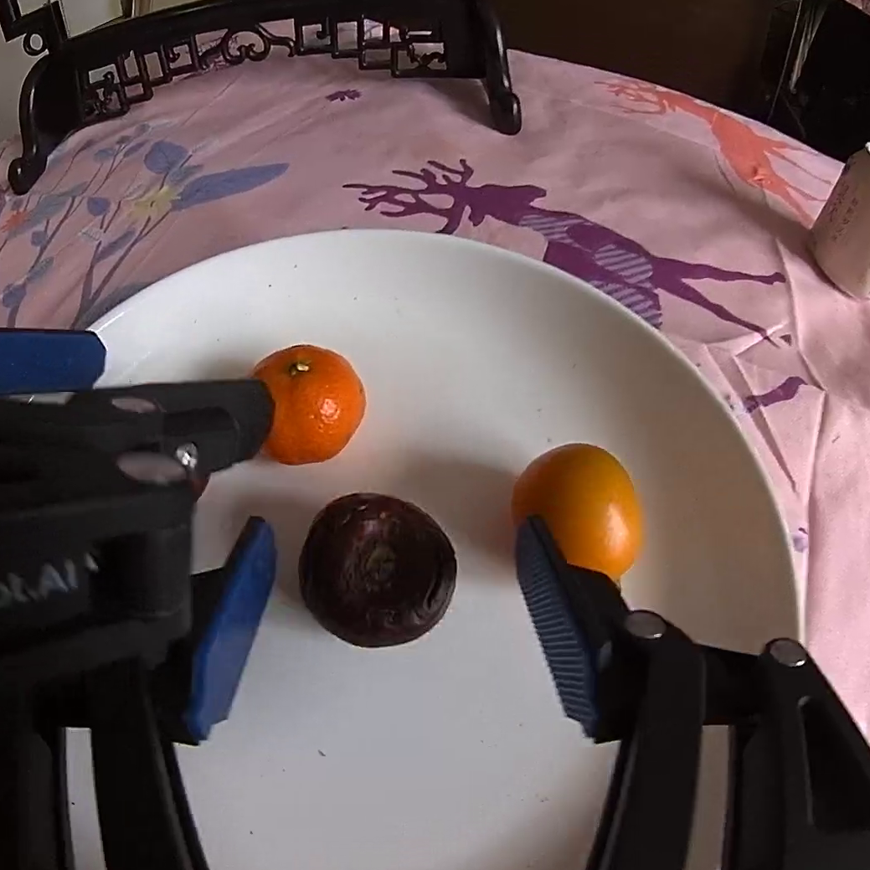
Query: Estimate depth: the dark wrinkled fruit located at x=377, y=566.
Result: About 12.5 centimeters.
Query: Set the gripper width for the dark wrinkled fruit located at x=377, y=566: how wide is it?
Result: About 4.1 centimeters.
